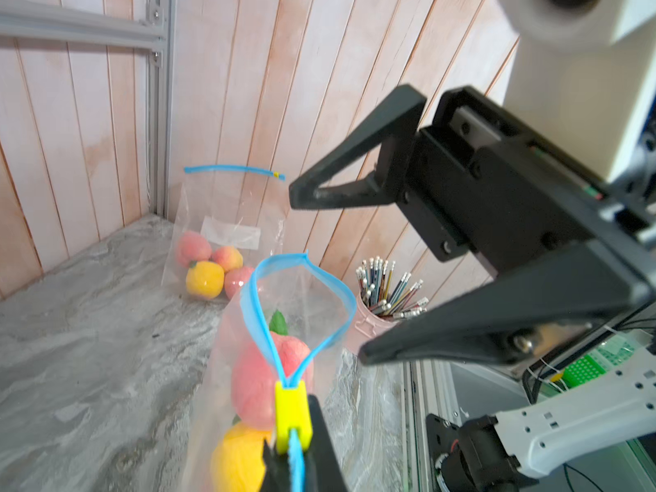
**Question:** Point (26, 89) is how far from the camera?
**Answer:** 33.7 cm

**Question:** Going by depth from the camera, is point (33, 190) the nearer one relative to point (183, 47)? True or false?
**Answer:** True

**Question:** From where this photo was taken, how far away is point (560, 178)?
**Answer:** 10.6 cm

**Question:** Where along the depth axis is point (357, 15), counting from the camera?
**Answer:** 45.7 cm

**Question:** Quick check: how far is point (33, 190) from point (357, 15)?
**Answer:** 57.1 cm

